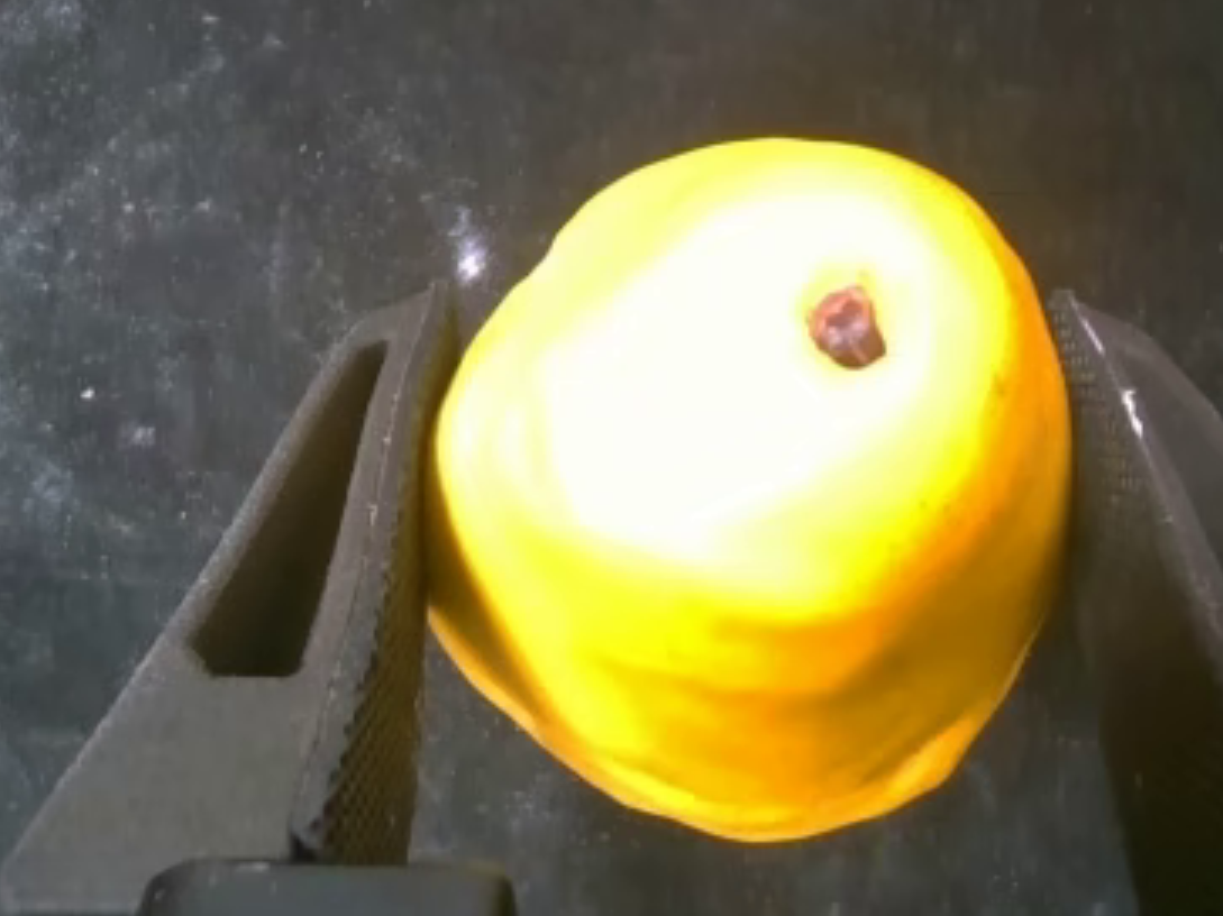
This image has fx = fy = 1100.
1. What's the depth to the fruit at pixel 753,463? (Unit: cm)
That's 9.4 cm.
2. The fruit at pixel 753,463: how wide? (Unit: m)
0.063 m, roughly.
